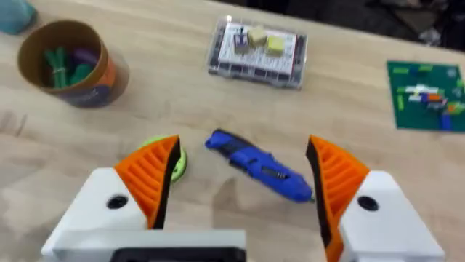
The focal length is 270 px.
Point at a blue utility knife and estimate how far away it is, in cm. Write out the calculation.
Position in the image: (261, 167)
Edges: (211, 134), (311, 196)
Size in pixels = sqrt((311 - 211)^2 + (196 - 134)^2) = 118 px
Real size: about 20.0 cm
Depth = focal length * real size / size in pixels = 270 * 20.0 / 118 = 45.8 cm
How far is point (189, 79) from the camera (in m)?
0.542
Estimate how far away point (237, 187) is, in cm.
48.0
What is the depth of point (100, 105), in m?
0.516
